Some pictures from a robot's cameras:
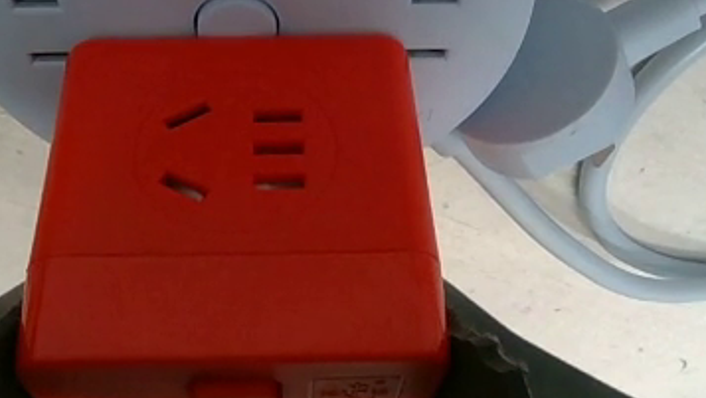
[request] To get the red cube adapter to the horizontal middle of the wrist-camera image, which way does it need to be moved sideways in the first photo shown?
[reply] right
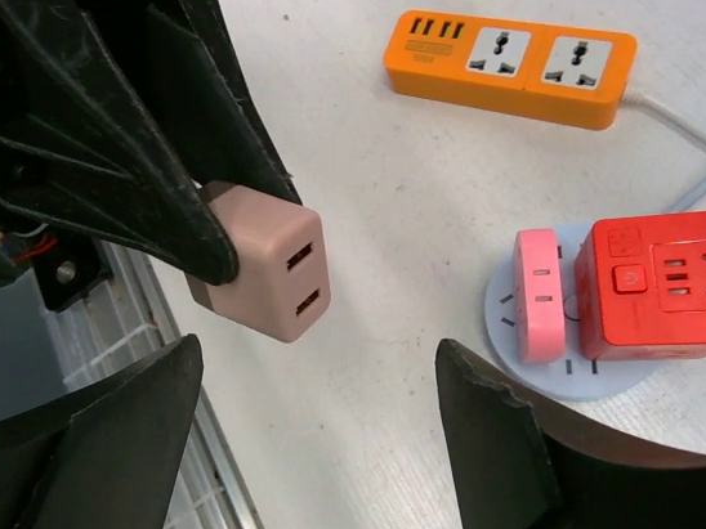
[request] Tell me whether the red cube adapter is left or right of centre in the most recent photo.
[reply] right
